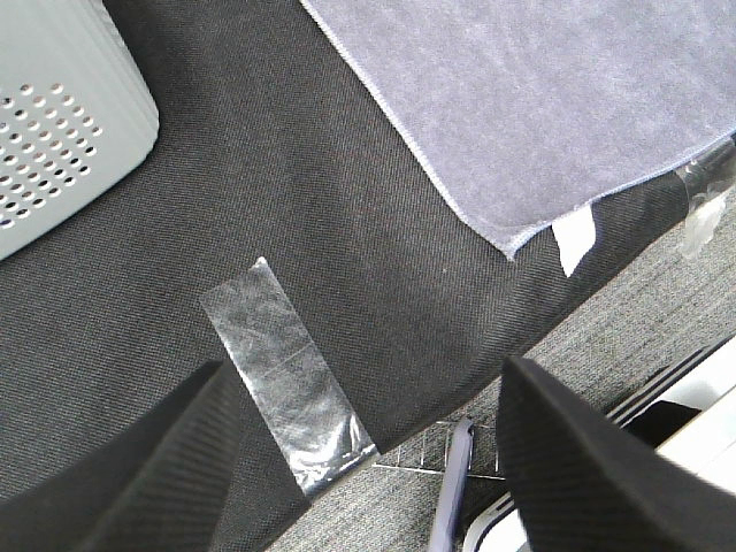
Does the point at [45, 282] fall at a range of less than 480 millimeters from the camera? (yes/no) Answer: yes
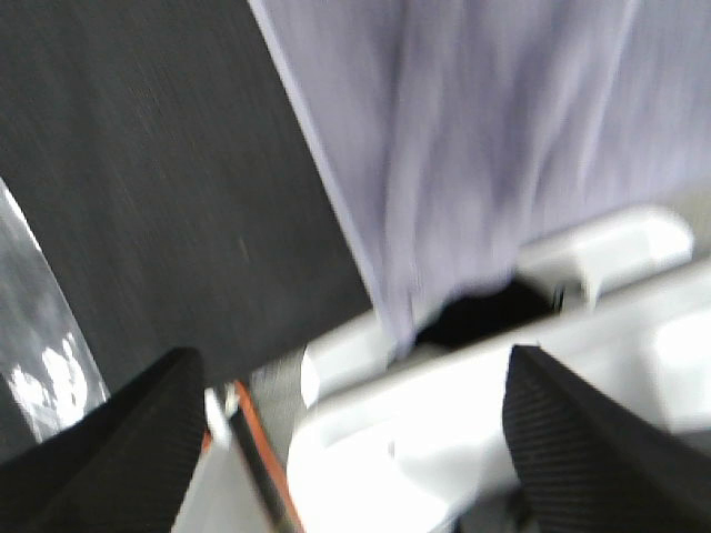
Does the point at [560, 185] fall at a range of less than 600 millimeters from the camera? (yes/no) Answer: yes
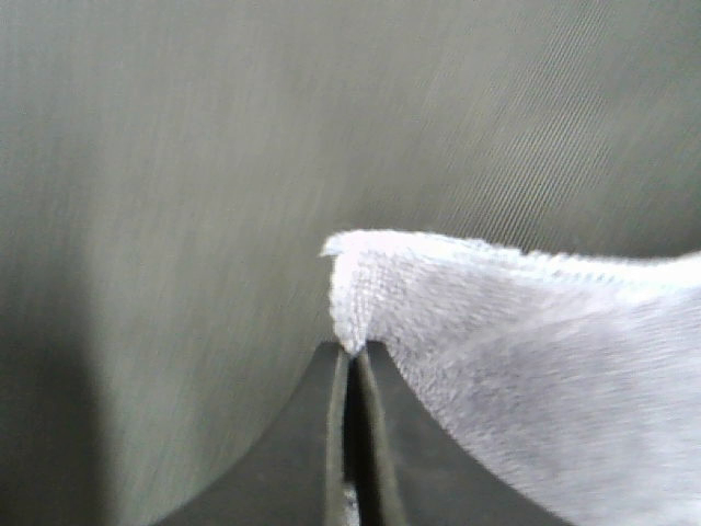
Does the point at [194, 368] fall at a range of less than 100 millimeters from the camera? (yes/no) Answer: no
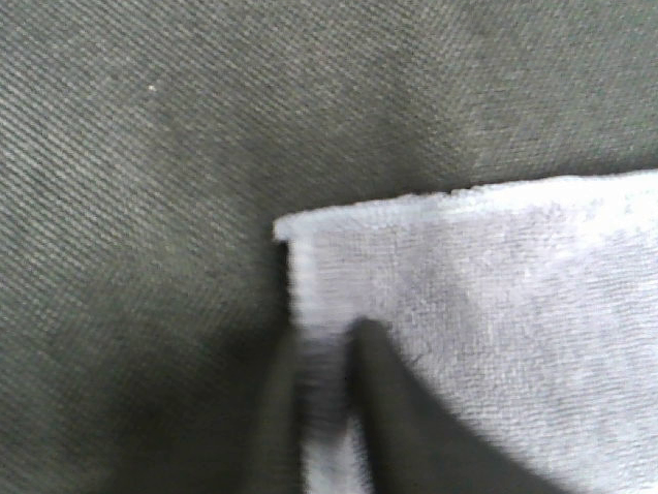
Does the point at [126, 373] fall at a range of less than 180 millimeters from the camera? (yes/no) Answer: yes
